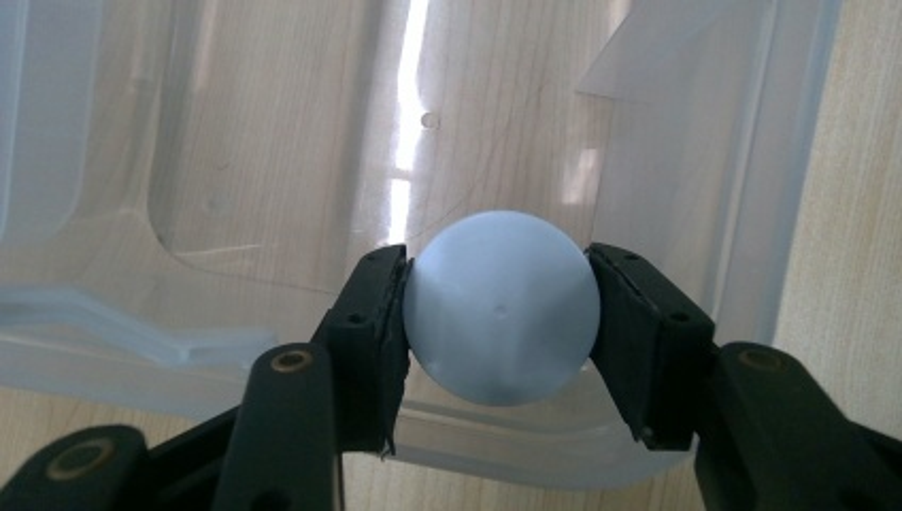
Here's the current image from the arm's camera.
camera-to-white ball at <503, 303> distance: 7.9 cm
the white ball at <503, 303> width, estimated: 3.5 cm
